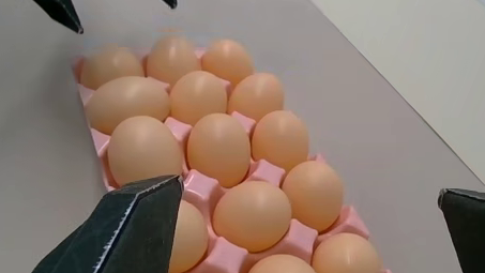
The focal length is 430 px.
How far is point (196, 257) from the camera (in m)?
0.212
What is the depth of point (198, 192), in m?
0.239
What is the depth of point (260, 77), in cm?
31.3
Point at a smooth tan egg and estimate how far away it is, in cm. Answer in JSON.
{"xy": [252, 216], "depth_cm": 22.6}
